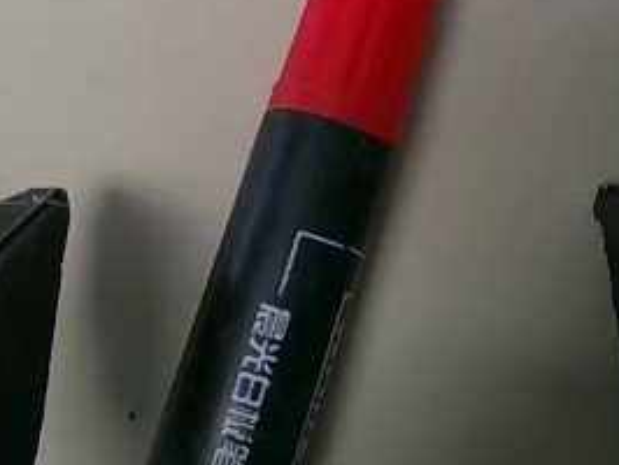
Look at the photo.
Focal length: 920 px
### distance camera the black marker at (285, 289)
The estimated depth of the black marker at (285, 289) from the camera is 115 millimeters.

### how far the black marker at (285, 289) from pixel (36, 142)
The actual distance between the black marker at (285, 289) and pixel (36, 142) is close to 48 millimeters.

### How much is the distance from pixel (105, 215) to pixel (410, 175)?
The distance from pixel (105, 215) to pixel (410, 175) is 45 millimeters.

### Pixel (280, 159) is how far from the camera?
The estimated depth of pixel (280, 159) from the camera is 118 millimeters.

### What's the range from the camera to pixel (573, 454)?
Looking through the camera, pixel (573, 454) is about 123 millimeters away.

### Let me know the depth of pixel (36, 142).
The depth of pixel (36, 142) is 136 millimeters.

